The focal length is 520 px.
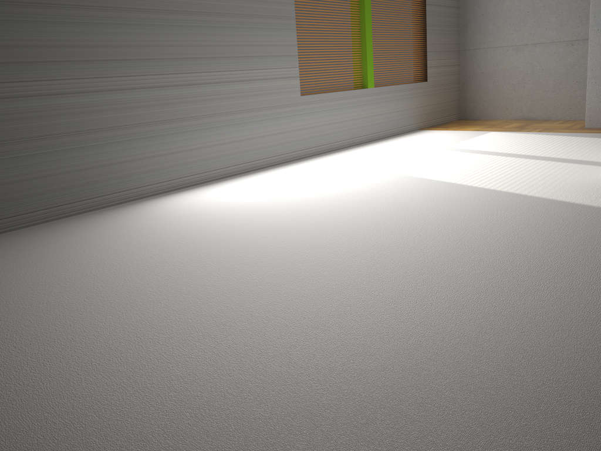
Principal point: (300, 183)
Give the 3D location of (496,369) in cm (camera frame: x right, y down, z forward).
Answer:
(57, 54, 152)

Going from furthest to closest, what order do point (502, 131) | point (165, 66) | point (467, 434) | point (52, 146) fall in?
point (502, 131) > point (165, 66) > point (52, 146) > point (467, 434)

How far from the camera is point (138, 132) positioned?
408cm

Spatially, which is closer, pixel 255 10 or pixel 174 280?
pixel 174 280

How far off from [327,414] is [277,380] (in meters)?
0.22

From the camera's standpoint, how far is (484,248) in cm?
252

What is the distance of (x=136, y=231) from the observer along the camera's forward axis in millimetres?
3226

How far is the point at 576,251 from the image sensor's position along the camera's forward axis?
2396 mm

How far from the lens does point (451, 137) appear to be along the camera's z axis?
6410mm

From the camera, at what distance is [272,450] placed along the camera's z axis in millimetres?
1253

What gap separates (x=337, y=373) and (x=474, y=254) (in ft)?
3.81

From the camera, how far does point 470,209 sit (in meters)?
3.20

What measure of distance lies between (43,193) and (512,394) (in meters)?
3.23

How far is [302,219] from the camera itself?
3.23 m

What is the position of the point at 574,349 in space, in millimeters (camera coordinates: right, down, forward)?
(842, 508, 1592)

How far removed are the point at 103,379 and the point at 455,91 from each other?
24.8 feet

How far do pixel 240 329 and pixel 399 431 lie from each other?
0.75m

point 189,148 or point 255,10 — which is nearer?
point 189,148

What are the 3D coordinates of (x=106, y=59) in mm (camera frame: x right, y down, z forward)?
(-1432, -922, 3829)

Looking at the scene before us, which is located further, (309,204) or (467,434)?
(309,204)

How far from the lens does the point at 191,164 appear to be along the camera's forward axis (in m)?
4.49

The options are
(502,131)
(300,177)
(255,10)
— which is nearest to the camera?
(300,177)

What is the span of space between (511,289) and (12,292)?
217 cm
